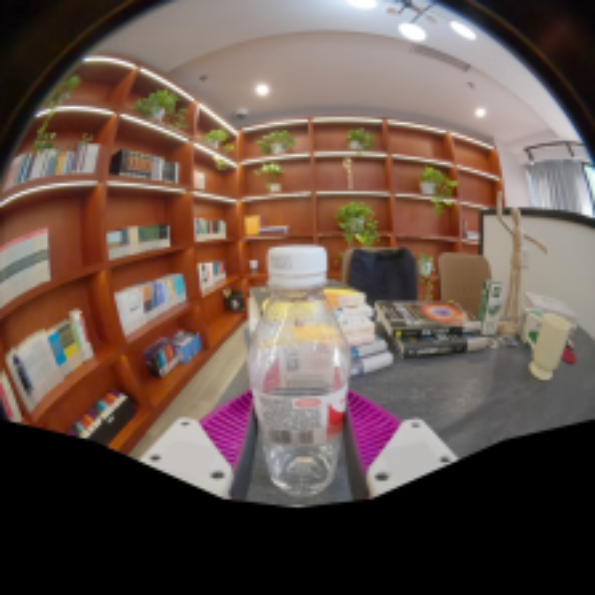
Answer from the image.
[request] Depth-wise, which is further back, the spot at (227, 367) or the spot at (431, 243)?
[reply] spot at (431, 243)
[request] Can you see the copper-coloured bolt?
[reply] no
[request] Find the worktop and give the pixel. Answer 'null' if you can't see it.
[reply] (452, 394)
